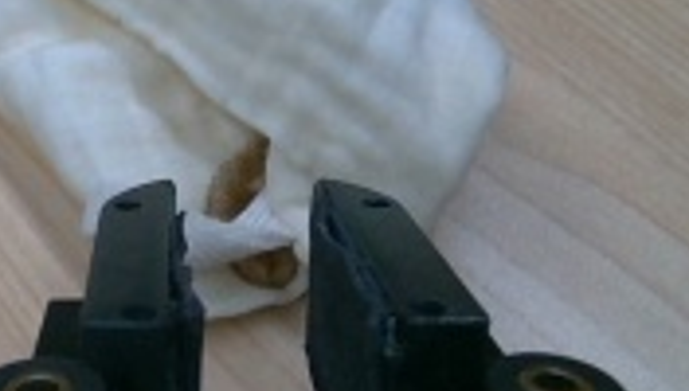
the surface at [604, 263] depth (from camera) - 15.7 cm
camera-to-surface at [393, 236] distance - 8.9 cm
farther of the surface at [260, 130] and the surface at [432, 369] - the surface at [260, 130]
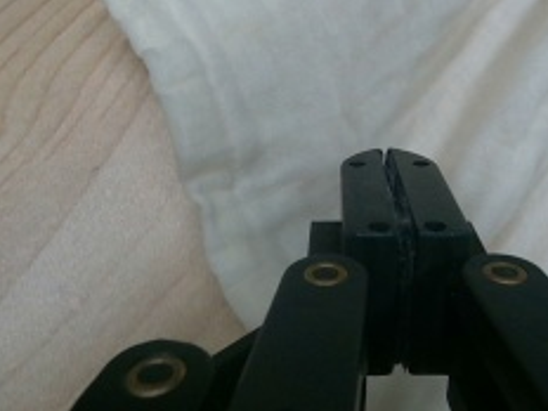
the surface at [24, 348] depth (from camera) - 10.8 cm
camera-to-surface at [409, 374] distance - 8.6 cm
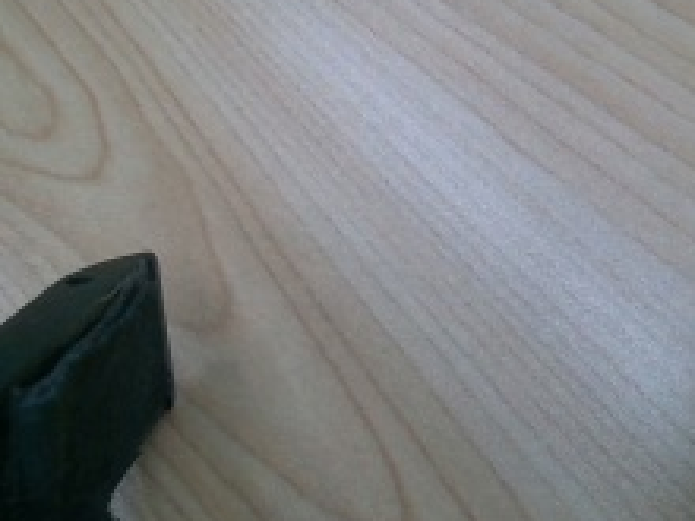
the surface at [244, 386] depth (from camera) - 10.1 cm
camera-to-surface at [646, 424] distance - 9.3 cm
